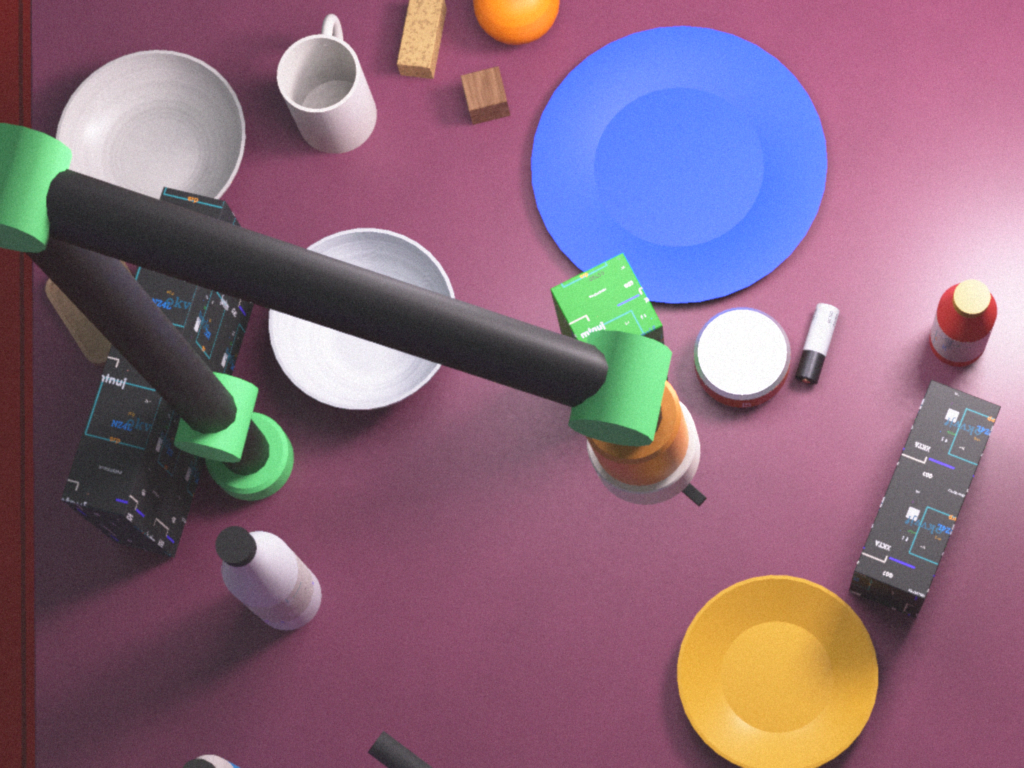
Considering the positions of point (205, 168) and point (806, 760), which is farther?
point (205, 168)

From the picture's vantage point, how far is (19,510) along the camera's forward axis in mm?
3023

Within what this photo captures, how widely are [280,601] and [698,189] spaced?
54.2 centimetres

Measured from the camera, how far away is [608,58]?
2136mm

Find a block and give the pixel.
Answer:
[485,95]

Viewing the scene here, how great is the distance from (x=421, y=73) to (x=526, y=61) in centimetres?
9.9

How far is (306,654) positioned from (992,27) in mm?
847

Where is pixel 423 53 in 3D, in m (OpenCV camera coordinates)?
(-0.082, -0.307, 2.139)

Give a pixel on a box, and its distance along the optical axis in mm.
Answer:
[924,499], 1919 mm

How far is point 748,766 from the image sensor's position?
6.369 feet

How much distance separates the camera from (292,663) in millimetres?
2024

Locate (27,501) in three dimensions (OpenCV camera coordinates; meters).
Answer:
(-0.636, 0.154, 3.025)

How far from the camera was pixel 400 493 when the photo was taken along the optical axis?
2057 mm

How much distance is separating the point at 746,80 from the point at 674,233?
0.525 feet

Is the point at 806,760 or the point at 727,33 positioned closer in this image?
the point at 806,760

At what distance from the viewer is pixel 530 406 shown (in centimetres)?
206.7

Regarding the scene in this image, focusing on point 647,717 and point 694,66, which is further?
point 694,66

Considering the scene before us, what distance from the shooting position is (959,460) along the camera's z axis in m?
1.925

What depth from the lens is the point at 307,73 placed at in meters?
2.130
